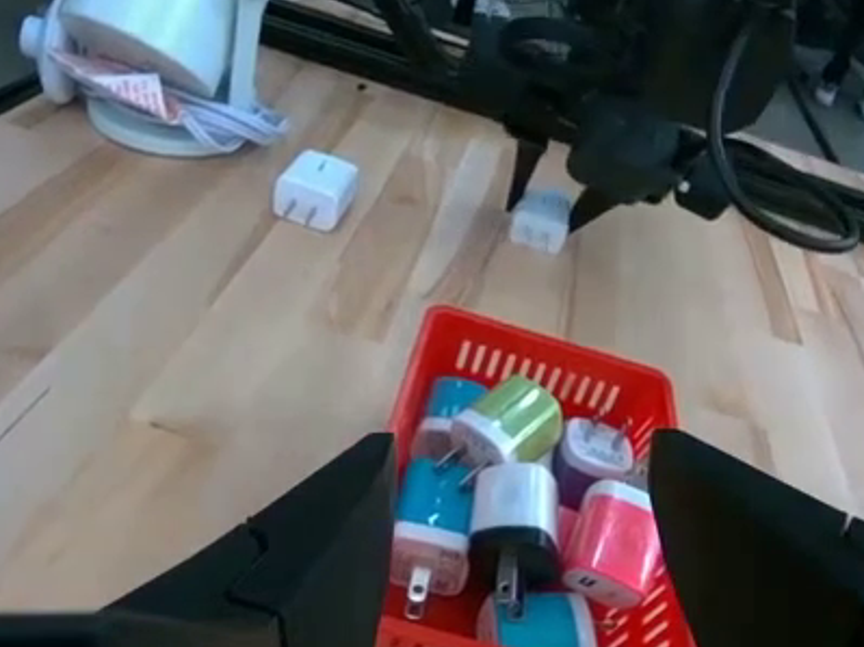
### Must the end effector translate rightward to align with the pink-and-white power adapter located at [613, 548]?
yes

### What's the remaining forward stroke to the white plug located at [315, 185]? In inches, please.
13.0

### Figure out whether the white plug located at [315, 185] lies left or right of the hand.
left

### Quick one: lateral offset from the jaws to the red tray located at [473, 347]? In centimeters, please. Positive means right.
-1.1

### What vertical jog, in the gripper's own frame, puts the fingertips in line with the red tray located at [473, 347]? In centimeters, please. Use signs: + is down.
5.4

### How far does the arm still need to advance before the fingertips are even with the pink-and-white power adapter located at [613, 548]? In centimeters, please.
10.5

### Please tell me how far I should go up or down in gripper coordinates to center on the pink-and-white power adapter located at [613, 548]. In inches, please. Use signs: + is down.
3.6

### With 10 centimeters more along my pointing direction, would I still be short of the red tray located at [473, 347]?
yes

